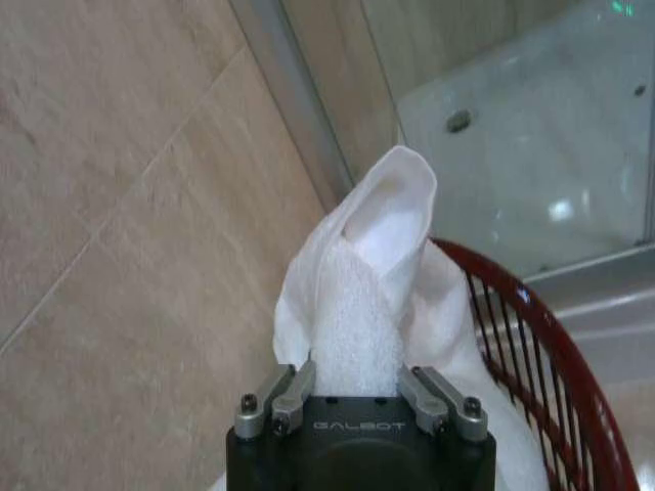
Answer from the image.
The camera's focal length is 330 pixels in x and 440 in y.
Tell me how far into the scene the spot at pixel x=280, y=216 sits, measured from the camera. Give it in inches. 13.6 in.
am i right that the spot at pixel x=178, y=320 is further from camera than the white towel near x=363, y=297 Yes.
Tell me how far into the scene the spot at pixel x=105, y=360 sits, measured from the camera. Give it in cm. 17.3 cm.
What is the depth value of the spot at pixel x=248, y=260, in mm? 287 mm.
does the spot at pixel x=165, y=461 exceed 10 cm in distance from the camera Yes.
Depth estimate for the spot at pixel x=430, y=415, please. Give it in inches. 4.9 in.
